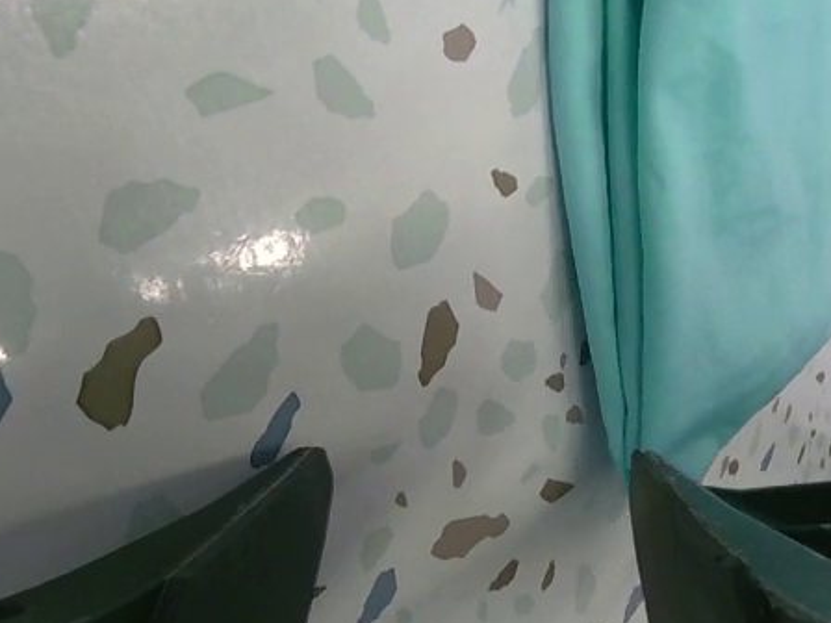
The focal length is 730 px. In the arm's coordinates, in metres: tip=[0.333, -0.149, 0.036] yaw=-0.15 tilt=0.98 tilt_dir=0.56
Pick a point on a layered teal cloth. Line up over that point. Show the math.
Layered teal cloth: pixel (720, 23)
Going straight down, the gripper lands at: (381, 424)
Error right in the picture ≈ 0.093 m
Error up in the picture ≈ 0.095 m
Picture right, in the arm's axes = (cos(yaw), sin(yaw)) = (cos(-0.15), sin(-0.15)) = (0.989, -0.149)
Picture up, in the arm's axes = (-sin(yaw), cos(yaw)) = (0.149, 0.989)
Move = error right × picture right + error up × picture up = 0.093 × (0.989, -0.149) + 0.095 × (0.149, 0.989) = (0.106, 0.080) m
New position = tip + move = (0.333, -0.149) + (0.106, 0.080) = (0.439, -0.069) m
Distance to move = √(0.106² + 0.080²) = 0.133 m
Lined up already (within 0.02 m)? 0.133 ≥ 0.02, so no
